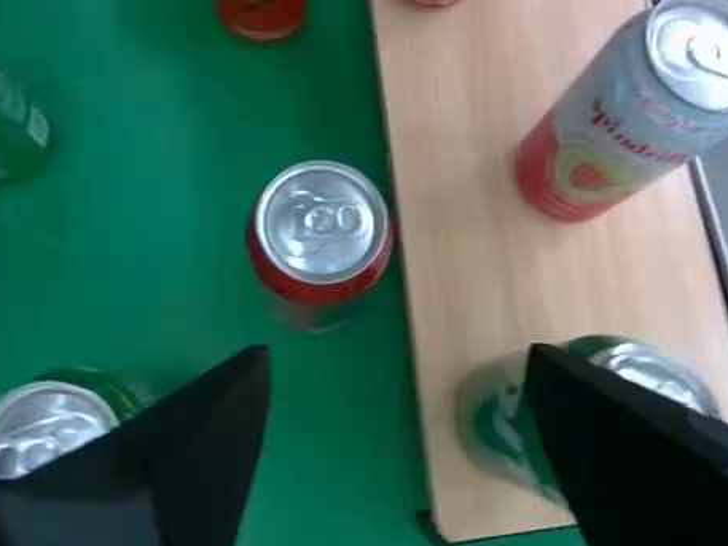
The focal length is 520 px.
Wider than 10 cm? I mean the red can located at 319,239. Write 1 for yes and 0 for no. 0
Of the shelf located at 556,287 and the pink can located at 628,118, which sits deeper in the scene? The shelf
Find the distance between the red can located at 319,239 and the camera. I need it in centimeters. Around 21.5 cm
